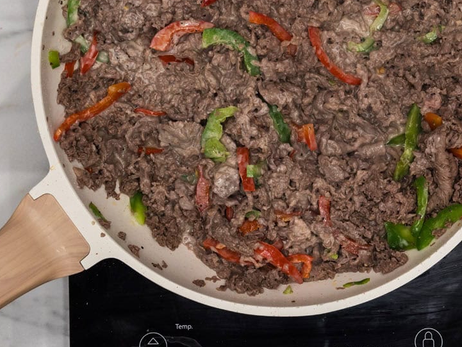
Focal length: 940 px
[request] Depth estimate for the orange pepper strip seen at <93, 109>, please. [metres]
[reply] approximately 0.568 m
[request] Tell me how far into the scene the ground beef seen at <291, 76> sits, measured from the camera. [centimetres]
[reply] approximately 57.6 cm
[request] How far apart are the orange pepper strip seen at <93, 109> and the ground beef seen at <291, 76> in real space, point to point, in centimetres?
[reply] approximately 12.1 cm
